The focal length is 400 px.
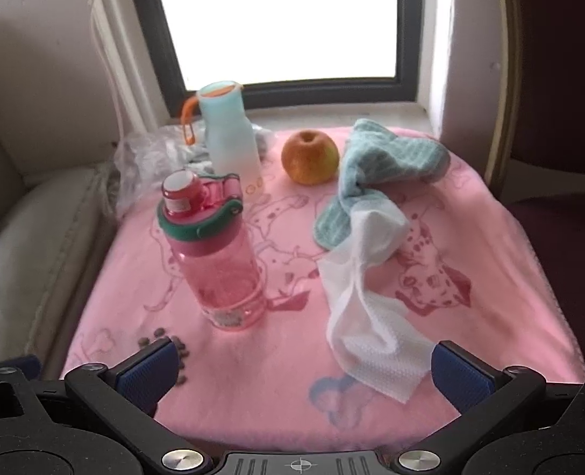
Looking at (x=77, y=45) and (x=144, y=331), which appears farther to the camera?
(x=77, y=45)

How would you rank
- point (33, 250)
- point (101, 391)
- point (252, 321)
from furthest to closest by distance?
point (33, 250)
point (252, 321)
point (101, 391)

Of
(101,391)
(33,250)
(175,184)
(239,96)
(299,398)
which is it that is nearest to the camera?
(101,391)

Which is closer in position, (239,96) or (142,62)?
(239,96)

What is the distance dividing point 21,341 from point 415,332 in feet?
1.635

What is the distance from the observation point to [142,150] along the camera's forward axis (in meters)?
0.574

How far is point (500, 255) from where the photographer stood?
0.445m

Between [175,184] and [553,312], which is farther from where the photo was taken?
[553,312]

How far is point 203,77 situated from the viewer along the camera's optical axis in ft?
2.377

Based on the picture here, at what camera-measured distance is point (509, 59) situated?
425 mm

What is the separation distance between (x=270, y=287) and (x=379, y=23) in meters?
0.495

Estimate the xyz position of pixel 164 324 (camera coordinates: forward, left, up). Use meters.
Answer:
(0.436, 0.146, -0.098)

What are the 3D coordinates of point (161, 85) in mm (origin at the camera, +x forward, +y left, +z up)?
(704, 252, 293)

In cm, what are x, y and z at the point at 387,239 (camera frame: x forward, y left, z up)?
(42.5, -10.2, -0.2)

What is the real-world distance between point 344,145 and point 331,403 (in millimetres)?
344

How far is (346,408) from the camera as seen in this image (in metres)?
0.350

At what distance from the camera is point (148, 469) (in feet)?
0.183

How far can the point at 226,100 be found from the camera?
0.450 meters

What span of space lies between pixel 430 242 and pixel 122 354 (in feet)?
1.274

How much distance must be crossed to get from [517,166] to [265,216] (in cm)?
36.9

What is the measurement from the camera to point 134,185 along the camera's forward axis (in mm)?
575

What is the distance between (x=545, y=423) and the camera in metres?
0.072

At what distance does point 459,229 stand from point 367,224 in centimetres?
16.0
